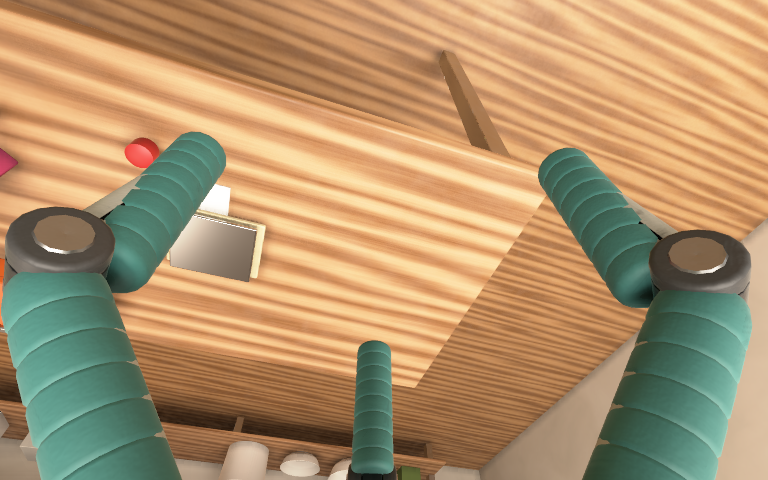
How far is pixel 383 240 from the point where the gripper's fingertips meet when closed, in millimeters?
528

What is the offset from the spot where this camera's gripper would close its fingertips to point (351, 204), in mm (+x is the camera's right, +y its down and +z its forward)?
(-49, -54, 483)

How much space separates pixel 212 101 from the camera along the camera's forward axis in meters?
0.511

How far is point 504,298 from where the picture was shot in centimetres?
189.2

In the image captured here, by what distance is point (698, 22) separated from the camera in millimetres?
1155

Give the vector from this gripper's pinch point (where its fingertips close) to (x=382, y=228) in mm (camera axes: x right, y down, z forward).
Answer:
(-1, -18, 512)

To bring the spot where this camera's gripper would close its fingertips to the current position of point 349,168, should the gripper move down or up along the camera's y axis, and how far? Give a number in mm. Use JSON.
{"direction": "up", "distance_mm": 103}

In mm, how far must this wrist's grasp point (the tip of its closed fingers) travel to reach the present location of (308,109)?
435

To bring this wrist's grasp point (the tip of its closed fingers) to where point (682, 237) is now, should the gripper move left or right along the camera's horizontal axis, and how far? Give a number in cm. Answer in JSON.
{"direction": "right", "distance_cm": 5.5}

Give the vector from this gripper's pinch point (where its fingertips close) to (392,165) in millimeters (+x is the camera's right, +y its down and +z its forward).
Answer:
(13, -107, 441)

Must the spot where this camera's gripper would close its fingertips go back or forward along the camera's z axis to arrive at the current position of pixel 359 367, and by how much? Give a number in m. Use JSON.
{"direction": "forward", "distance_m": 0.025}

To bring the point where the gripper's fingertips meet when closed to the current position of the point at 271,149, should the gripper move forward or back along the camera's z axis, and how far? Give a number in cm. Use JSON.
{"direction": "forward", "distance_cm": 42.4}

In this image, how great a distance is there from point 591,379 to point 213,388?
2212mm

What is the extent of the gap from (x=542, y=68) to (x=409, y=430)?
7.835 ft

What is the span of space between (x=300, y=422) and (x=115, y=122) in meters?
2.529

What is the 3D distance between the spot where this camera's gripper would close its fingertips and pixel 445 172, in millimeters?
468

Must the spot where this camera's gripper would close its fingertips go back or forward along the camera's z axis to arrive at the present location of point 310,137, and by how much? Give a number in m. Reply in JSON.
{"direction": "forward", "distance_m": 0.413}

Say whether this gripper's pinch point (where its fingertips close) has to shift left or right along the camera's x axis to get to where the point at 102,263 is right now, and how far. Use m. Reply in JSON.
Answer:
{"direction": "left", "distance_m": 0.045}

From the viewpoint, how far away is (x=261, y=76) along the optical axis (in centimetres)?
124.4

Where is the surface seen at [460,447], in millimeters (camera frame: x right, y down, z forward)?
(557, 1511, 2892)
